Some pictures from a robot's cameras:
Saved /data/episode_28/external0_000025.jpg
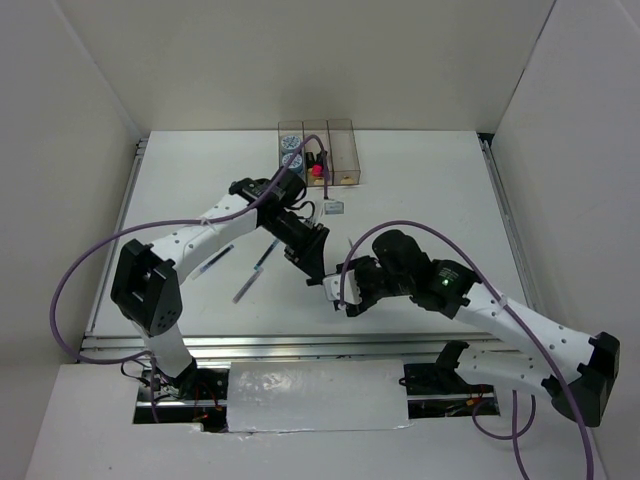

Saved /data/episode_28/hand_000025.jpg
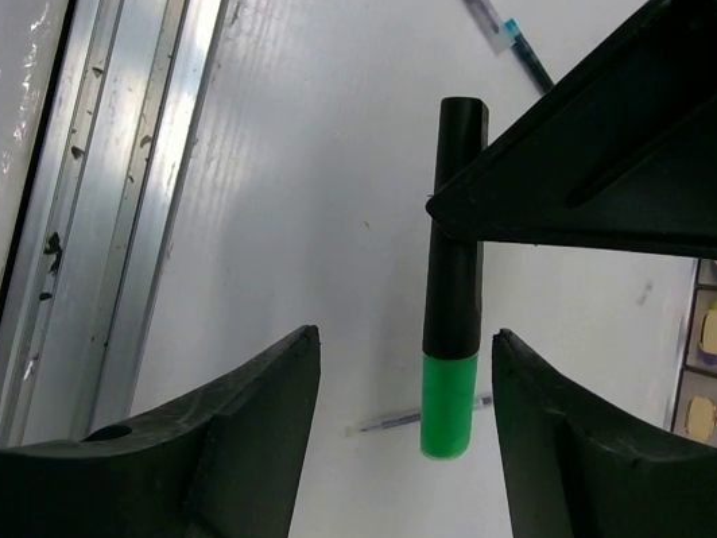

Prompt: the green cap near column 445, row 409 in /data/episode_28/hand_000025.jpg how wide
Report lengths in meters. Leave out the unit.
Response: 0.016

